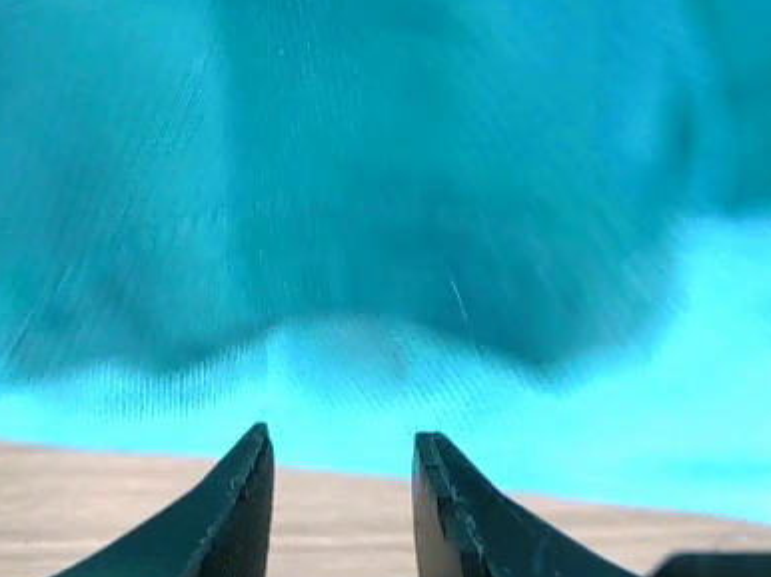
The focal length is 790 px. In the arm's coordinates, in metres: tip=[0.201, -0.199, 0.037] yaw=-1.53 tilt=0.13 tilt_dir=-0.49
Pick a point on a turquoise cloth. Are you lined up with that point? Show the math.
Turquoise cloth: pixel (588, 170)
Spot straight below the gripper: (345, 414)
Gap right in the image ≈ 0.039 m
Gap up in the image ≈ 0.052 m
Image right, in the arm's axes = (cos(yaw), sin(yaw)) = (cos(-1.53), sin(-1.53)) = (0.041, -0.999)
Image up, in the arm's axes = (-sin(yaw), cos(yaw)) = (0.999, 0.041)
Move = gap right * image right + gap up * image up = 0.039 * (0.041, -0.999) + 0.052 * (0.999, 0.041) = (0.054, -0.037) m
New position = tip + move = (0.201, -0.199) + (0.054, -0.037) = (0.255, -0.236) m
Length of the move = sqrt(0.054^2 + (-0.037)^2) = 0.065 m
Lined up (within 0.02 m)? 0.065 >= 0.02, so no
